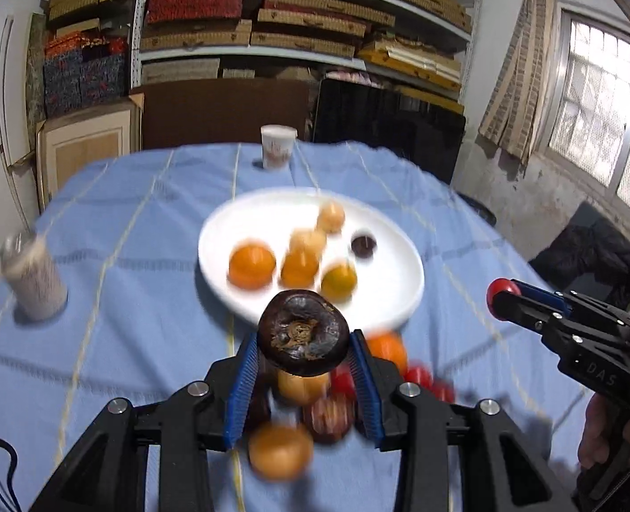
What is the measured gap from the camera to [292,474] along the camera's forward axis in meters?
0.133

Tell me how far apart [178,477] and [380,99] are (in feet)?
4.992

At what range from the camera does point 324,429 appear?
0.163m

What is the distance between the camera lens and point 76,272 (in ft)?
0.783

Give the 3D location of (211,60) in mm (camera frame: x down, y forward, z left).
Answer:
(-951, 1011, 482)

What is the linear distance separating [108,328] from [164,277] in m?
0.087

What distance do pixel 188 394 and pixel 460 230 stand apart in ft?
1.670

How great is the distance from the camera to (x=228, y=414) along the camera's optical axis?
0.217 ft

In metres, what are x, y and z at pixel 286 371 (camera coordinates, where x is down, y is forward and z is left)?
(0.047, 0.104, 0.011)

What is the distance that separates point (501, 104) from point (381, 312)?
164.3 centimetres

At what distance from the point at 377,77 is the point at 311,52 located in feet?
1.408

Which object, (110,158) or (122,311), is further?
(110,158)

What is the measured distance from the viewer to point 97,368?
170 millimetres

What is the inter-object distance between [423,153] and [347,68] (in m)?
0.667

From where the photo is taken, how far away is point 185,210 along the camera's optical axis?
375mm

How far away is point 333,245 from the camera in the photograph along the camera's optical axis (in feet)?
1.158

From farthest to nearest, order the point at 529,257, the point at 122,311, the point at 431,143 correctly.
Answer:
1. the point at 431,143
2. the point at 529,257
3. the point at 122,311

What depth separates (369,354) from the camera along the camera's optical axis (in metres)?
0.096

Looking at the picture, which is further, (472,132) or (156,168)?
(472,132)

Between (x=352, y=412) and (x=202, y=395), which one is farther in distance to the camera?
(x=352, y=412)

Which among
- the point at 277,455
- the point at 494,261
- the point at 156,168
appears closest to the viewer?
the point at 277,455

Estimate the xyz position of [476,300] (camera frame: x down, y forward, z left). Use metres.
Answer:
(0.057, 0.327, -0.222)

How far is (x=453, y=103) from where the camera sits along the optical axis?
1.376 meters
